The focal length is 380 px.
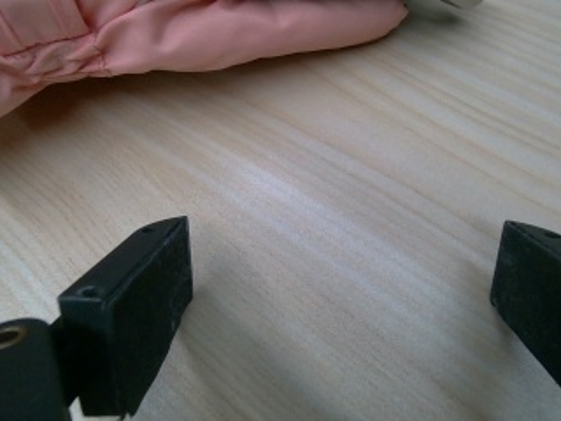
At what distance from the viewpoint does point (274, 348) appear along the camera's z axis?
0.323 ft

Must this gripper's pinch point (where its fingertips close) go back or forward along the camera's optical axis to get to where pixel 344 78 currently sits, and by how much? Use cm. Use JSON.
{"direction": "forward", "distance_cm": 3.1}

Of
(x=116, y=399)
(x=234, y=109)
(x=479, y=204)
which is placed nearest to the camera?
(x=116, y=399)

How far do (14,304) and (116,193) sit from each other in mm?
40

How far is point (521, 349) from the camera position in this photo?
0.308 feet

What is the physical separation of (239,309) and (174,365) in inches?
0.83

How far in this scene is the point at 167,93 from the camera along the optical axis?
0.14 metres

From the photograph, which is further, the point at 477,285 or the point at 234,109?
the point at 234,109

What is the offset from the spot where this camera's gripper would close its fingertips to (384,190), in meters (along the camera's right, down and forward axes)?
(0.017, -0.013, 0.007)

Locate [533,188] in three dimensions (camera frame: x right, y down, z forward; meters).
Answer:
(0.080, -0.007, 0.115)

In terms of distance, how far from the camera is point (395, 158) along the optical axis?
12.4 cm

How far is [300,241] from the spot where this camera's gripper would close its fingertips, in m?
0.01

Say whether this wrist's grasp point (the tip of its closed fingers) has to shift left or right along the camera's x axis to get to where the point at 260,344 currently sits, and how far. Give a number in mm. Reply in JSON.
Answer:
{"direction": "left", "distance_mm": 21}

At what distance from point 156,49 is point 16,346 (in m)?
0.09

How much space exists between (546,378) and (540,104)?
0.09 m

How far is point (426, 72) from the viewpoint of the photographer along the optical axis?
0.14m

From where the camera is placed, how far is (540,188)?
0.378 feet

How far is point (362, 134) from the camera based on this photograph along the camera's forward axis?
129 mm

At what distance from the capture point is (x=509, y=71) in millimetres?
139

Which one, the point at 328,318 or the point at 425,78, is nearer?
the point at 328,318

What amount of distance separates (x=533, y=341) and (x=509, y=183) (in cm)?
6.0

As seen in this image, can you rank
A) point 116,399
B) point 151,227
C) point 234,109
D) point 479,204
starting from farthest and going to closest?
1. point 234,109
2. point 479,204
3. point 151,227
4. point 116,399

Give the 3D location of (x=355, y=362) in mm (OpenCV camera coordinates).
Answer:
(19, 39, 96)

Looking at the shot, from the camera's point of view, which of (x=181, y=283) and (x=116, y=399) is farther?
(x=181, y=283)

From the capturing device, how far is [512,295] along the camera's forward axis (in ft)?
0.26

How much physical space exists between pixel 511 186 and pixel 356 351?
0.07 m

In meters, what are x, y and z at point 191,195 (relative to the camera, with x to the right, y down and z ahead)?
(-0.027, -0.005, 0.122)
